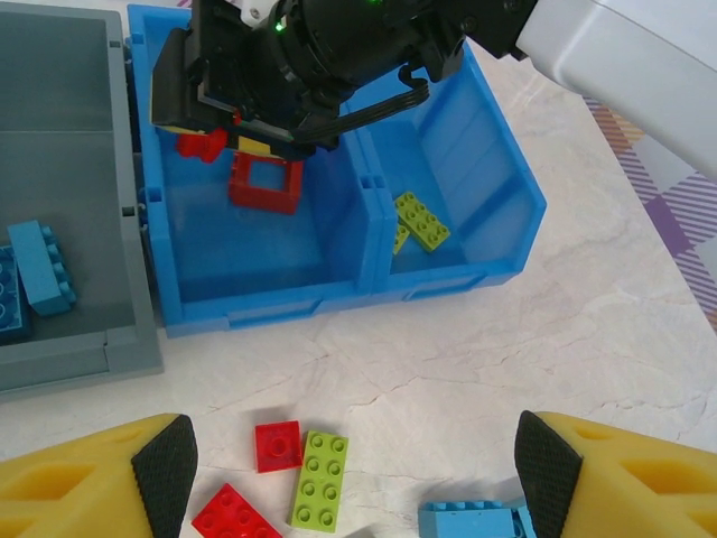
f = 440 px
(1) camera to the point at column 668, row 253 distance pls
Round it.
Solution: 56 cm
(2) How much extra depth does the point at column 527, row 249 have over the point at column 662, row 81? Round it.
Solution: 26 cm
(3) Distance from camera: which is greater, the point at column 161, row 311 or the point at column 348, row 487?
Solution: the point at column 348, row 487
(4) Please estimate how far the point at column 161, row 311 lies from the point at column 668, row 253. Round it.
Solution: 60 cm
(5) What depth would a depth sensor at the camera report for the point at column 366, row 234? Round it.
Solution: 31 cm
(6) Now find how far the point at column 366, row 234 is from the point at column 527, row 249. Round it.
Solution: 16 cm
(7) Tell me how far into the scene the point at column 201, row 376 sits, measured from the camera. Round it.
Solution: 34 cm
